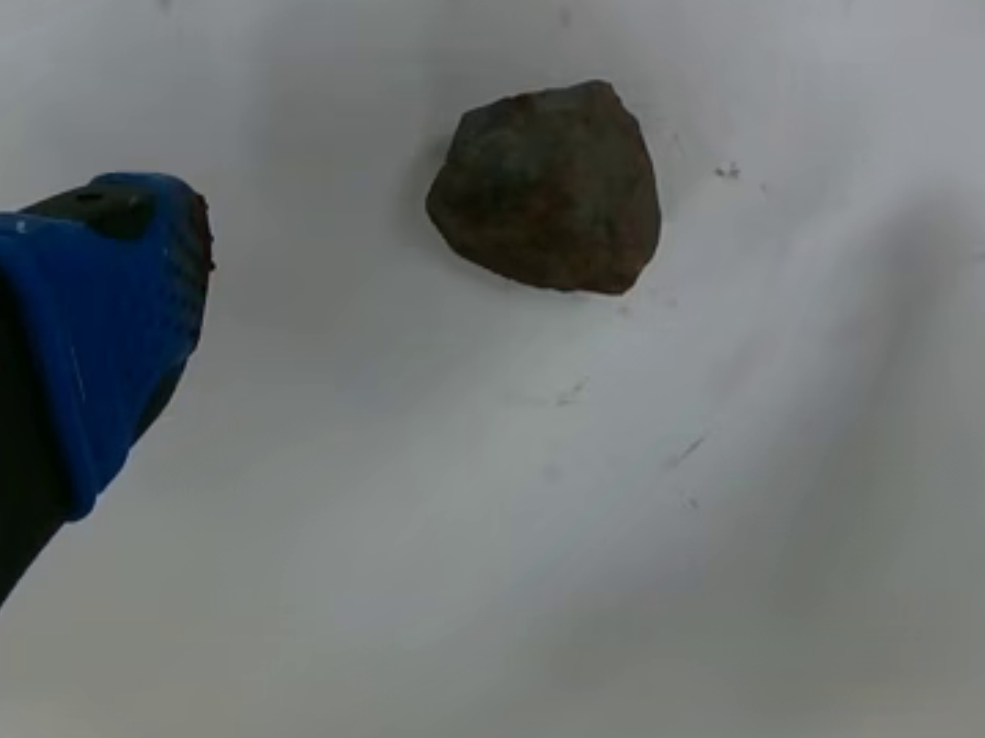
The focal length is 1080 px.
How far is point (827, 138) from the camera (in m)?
0.131
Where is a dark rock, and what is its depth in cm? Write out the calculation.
Position in the image: (544, 193)
Edge pixels: (431, 220), (653, 179)
Size in the image = √((653 − 431)² + (220 − 179)²) = 226 px
True size ≈ 2.5 cm
Depth = focal length × true size / size in the image = 1080 × 2.5 / 226 = 11.9 cm
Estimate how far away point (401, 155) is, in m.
0.128
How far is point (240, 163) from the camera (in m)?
0.127
